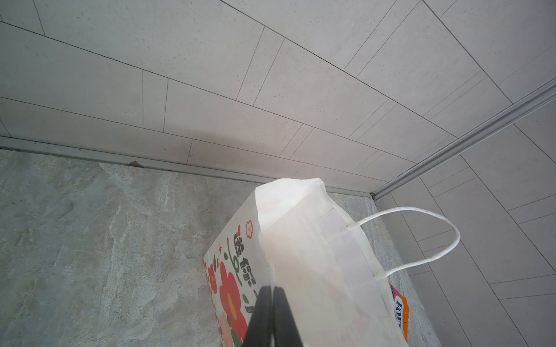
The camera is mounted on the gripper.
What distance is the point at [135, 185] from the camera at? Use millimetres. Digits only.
402
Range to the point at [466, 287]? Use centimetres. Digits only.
59.7
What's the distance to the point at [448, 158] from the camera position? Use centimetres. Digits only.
65.8
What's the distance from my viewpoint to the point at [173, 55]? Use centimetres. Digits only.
30.2
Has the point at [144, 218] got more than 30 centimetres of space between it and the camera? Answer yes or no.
yes
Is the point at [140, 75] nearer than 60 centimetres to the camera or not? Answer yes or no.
yes
